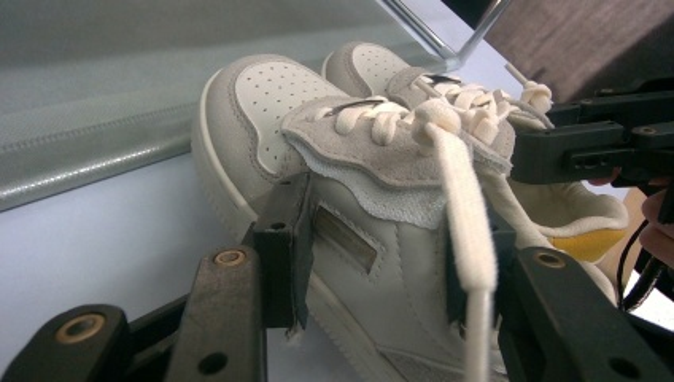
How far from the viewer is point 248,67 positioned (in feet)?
0.39

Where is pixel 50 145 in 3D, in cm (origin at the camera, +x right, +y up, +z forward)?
(-12.8, 2.0, 15.3)

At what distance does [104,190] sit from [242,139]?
9.2cm

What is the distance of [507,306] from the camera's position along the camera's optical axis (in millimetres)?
72

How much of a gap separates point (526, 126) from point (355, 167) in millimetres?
100

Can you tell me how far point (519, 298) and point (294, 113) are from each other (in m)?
0.08

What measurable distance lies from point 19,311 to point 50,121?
0.09 m

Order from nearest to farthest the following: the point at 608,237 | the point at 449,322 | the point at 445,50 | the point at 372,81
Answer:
the point at 449,322
the point at 608,237
the point at 372,81
the point at 445,50

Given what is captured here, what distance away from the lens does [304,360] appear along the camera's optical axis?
14.5cm

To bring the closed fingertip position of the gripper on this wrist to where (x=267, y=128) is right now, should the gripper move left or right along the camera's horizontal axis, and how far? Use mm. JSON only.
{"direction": "left", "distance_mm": 31}

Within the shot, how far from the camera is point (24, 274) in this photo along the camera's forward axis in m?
0.13

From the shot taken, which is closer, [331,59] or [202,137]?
[202,137]

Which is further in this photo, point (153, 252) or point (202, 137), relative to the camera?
point (153, 252)

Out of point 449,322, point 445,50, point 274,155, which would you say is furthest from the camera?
point 445,50

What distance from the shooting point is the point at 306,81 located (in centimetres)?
12.7

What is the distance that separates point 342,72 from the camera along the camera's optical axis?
172 mm

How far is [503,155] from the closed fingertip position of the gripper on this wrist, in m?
0.05

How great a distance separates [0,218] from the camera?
13.5cm

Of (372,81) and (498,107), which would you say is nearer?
(498,107)

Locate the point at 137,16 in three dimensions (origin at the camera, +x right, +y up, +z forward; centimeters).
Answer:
(-12.8, 11.2, 21.9)

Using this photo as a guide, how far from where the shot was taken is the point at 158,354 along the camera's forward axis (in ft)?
0.20

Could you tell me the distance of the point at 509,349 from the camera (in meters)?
0.07

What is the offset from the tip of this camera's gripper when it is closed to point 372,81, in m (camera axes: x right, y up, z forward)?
(0.008, 0.062, 0.057)

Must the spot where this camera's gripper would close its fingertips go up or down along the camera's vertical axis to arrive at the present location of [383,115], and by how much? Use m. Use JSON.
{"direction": "up", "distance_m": 0.028}

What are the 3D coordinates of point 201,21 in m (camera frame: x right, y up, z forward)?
(-0.095, 0.119, 0.240)

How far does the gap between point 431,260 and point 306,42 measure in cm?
24.0

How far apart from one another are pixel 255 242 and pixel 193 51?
194 mm
